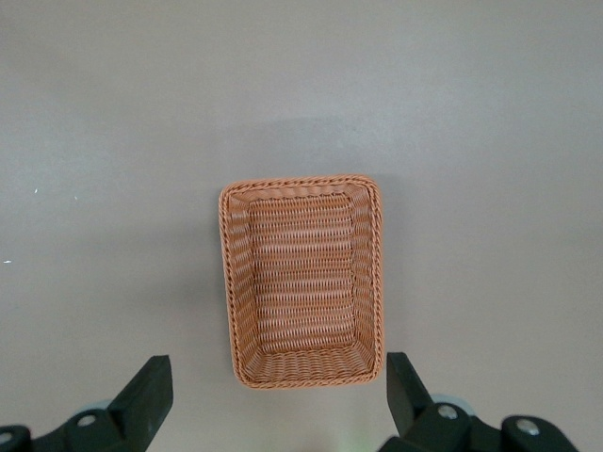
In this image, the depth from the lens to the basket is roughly 24.2 inches.
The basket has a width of 9.6 inches.
